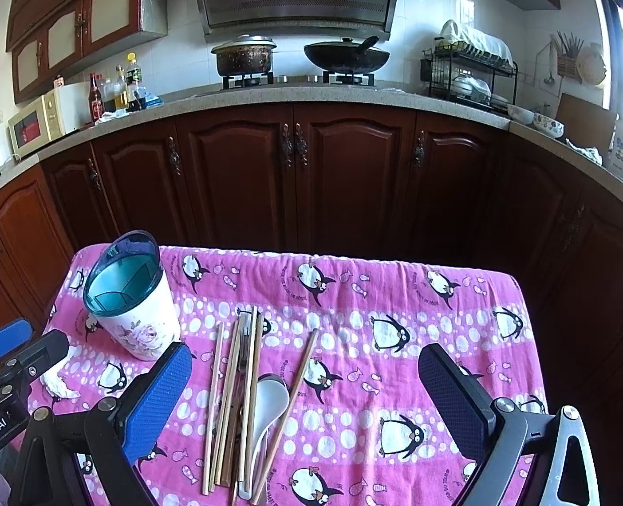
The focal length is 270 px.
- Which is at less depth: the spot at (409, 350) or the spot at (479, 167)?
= spot at (409, 350)
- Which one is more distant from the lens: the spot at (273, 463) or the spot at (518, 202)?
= spot at (518, 202)
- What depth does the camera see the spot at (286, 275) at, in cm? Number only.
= 39.5
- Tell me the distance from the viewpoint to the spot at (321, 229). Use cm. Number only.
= 104.9
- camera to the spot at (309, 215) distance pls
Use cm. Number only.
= 100.9
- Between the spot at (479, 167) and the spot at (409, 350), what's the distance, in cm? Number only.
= 87.5
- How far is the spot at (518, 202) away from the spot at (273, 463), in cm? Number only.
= 103.2
